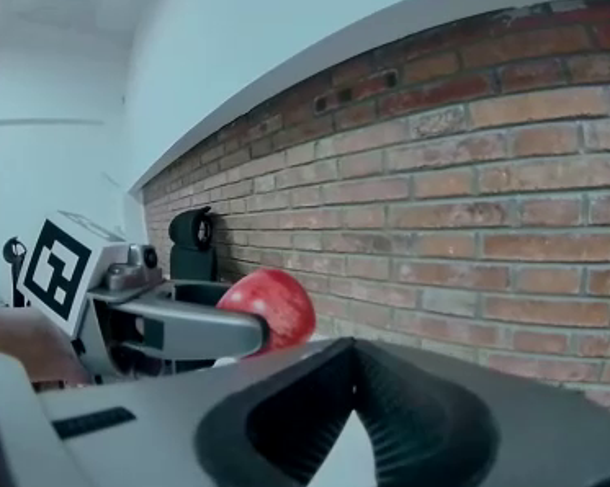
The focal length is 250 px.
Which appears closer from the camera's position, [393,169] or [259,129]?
[393,169]

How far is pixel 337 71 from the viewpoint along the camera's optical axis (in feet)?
1.618

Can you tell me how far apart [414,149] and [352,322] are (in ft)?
1.406

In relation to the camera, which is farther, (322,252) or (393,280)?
(322,252)

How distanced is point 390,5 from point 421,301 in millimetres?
526

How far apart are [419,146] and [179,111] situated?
885mm

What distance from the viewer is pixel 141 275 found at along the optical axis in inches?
7.82

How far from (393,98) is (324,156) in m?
0.210

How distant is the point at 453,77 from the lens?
324 mm

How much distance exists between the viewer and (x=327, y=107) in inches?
21.03

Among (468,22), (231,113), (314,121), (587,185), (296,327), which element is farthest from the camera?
(231,113)

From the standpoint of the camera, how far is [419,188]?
0.417 m

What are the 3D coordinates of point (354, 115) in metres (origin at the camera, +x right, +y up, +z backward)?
(0.097, 0.278, -0.488)

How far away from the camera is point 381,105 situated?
0.437 meters

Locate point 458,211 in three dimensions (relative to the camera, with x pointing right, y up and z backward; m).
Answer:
(0.264, 0.053, -0.371)

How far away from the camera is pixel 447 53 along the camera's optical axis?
1.045 ft

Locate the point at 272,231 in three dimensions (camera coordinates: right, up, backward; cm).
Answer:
(-9.9, 3.6, -76.3)

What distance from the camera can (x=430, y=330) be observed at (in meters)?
0.449

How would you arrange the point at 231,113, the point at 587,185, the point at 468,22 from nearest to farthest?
the point at 587,185, the point at 468,22, the point at 231,113

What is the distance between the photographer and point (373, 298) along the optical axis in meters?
0.538

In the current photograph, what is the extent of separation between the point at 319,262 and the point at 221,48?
25.98 inches

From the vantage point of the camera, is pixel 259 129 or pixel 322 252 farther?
pixel 259 129

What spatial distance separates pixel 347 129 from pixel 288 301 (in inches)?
17.68
